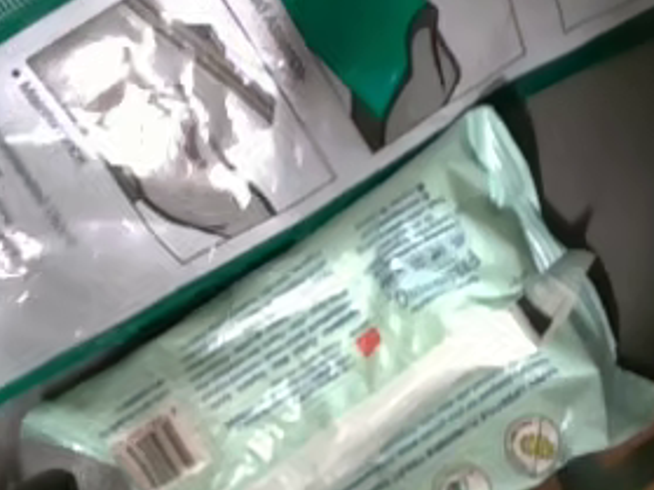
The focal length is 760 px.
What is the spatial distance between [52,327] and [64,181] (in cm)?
3.4

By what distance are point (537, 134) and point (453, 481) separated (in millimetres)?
78

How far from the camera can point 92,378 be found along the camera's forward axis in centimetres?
18.2

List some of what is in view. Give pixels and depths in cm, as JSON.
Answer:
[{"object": "pale green crinkly plastic packet", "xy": [359, 406], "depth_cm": 16.6}]

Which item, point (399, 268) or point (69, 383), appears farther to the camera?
point (69, 383)

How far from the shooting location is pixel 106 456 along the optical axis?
0.598 ft

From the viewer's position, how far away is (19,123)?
0.505 feet

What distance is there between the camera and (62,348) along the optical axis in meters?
0.174

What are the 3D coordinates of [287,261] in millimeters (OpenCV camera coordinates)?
(-8, 4, 165)

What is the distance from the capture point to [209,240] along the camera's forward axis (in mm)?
163

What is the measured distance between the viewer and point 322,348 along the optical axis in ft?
0.540

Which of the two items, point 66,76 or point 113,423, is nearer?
point 66,76

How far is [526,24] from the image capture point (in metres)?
0.149

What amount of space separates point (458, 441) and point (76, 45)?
0.366 feet

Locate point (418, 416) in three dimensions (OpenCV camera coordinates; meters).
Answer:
(0.020, 0.037, 0.164)

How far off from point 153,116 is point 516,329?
86mm

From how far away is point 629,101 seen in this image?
15.8 centimetres
